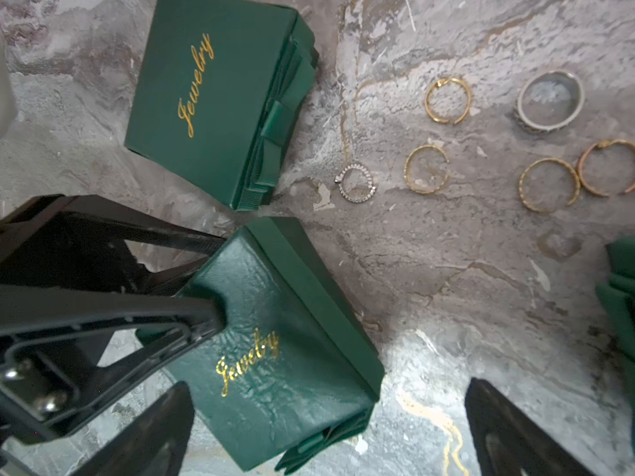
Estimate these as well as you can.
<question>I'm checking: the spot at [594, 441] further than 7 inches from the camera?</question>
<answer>No</answer>
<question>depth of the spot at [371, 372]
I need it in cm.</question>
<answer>12.4</answer>
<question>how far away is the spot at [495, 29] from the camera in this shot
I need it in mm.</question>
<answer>118</answer>
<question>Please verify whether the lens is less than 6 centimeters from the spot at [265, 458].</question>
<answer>No</answer>
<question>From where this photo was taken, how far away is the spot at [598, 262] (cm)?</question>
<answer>10.6</answer>
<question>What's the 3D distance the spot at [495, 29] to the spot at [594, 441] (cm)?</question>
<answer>16.3</answer>
